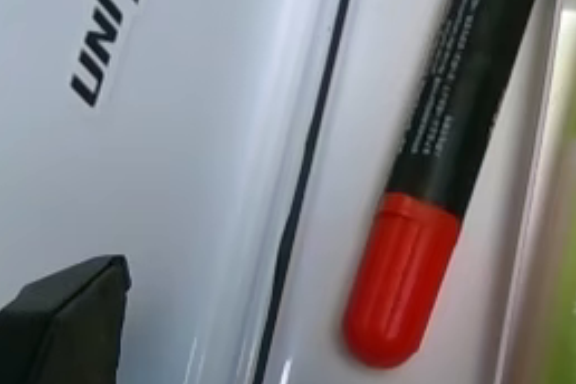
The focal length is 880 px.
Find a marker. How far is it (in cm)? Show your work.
Pixel: (414, 233)
Edge pixels: (420, 85), (497, 111)
Size in the image = sqrt((497 - 420)^2 + (111 - 85)^2) = 81 px
Actual size: about 1.6 cm
Depth = focal length * actual size / size in the image = 880 * 1.6 / 81 = 17.4 cm
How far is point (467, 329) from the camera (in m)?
0.172
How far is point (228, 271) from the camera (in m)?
0.171
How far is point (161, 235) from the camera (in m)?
0.159
